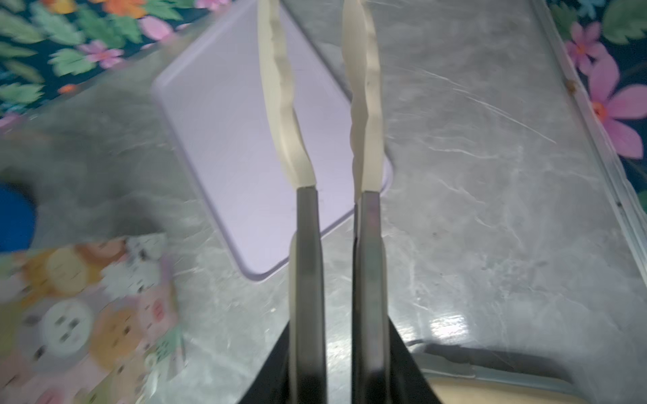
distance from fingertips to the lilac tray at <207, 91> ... 0.425 metres.
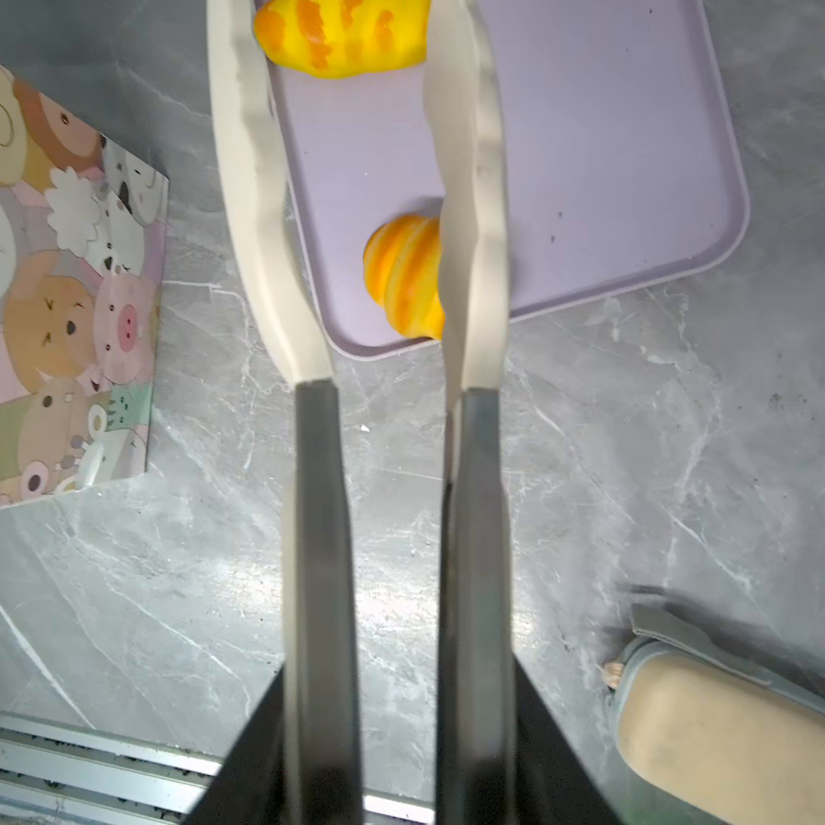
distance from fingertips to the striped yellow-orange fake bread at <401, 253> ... 0.208 metres.
